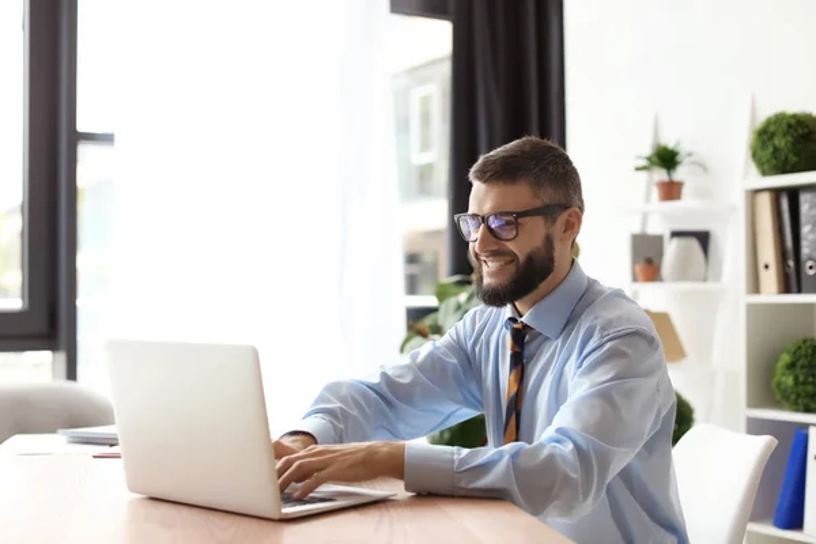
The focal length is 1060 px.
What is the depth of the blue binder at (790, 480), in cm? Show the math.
Opposite edges: (798, 428), (787, 530)
Actual size ≈ 30.3 cm
Apparent size = sqrt((798 - 787)^2 + (530 - 428)^2) = 103 px
Depth = focal length * actual size / apparent size = 1060 * 30.3 / 103 = 311.8 cm
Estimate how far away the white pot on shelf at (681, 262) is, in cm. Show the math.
Opposite edges: (683, 236), (683, 282)
Actual size ≈ 15.4 cm
Apparent size = 282 - 236 = 46 px
Depth = focal length * actual size / apparent size = 1060 * 15.4 / 46 = 354.9 cm
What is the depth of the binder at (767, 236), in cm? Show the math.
Opposite edges: (763, 190), (771, 294)
Actual size ≈ 31.9 cm
Apparent size = sqrt((771 - 763)^2 + (294 - 190)^2) = 104 px
Depth = focal length * actual size / apparent size = 1060 * 31.9 / 104 = 325.1 cm
